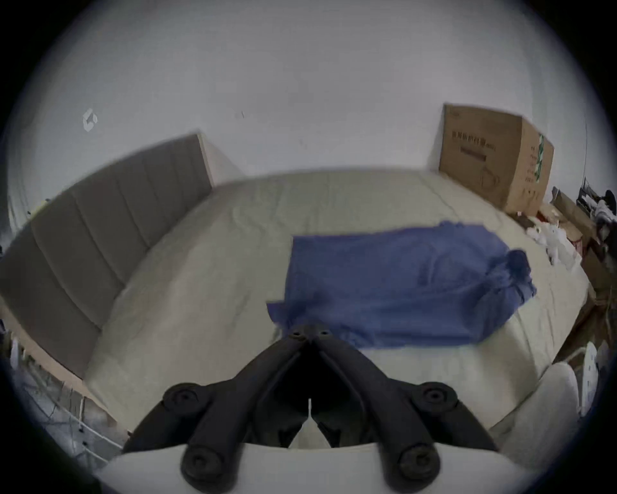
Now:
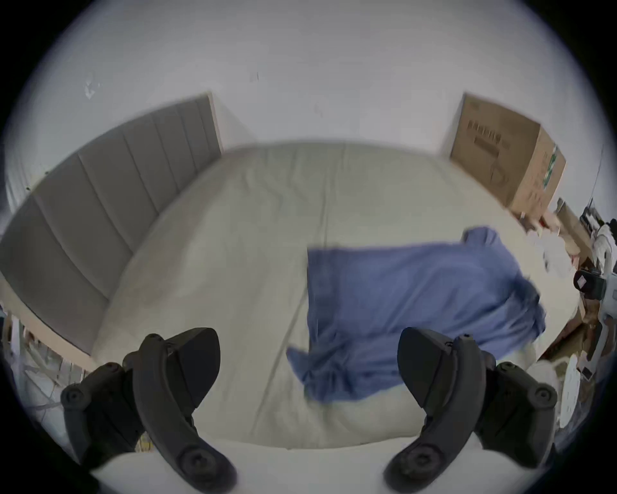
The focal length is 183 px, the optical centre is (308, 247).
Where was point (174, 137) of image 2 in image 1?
[163, 174]
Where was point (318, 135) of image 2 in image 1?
[305, 164]
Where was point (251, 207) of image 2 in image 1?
[234, 241]
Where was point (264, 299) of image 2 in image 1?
[240, 334]
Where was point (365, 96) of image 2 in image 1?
[346, 119]
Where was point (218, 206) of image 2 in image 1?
[204, 241]
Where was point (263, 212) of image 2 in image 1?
[246, 245]
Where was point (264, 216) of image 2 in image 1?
[246, 249]
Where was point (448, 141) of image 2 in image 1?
[435, 152]
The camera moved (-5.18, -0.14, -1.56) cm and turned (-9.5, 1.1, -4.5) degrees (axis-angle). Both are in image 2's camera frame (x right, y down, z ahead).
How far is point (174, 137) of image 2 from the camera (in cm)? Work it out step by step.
Same point in image 1: (163, 174)
Lens distortion: too large to triangulate
Estimated depth ≈ 48.5 cm
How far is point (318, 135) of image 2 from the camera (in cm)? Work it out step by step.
Same point in image 1: (305, 164)
Lens distortion: too large to triangulate
Estimated depth ≈ 92.8 cm
